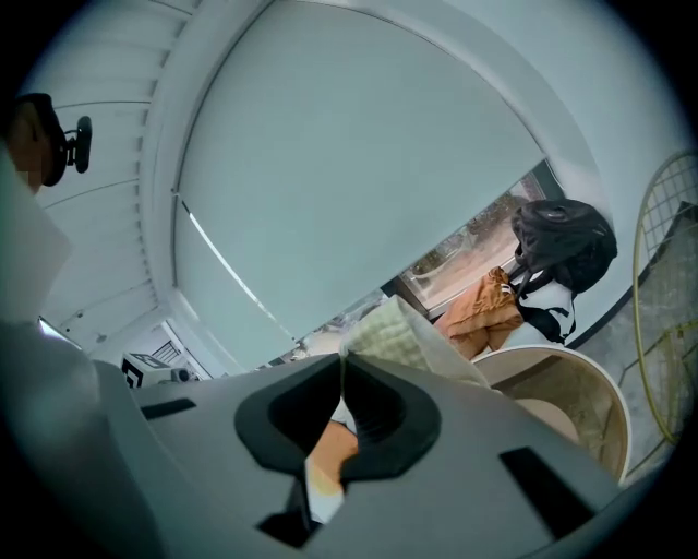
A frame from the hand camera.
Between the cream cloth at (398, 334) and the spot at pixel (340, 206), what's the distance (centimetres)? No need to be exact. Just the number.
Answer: 67
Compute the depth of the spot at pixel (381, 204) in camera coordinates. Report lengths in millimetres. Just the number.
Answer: 617
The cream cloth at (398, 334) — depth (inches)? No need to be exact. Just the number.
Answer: 4
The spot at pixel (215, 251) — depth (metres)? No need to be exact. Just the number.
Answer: 1.14
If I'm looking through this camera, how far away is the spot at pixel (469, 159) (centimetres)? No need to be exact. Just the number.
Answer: 43
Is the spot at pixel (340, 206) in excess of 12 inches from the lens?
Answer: yes
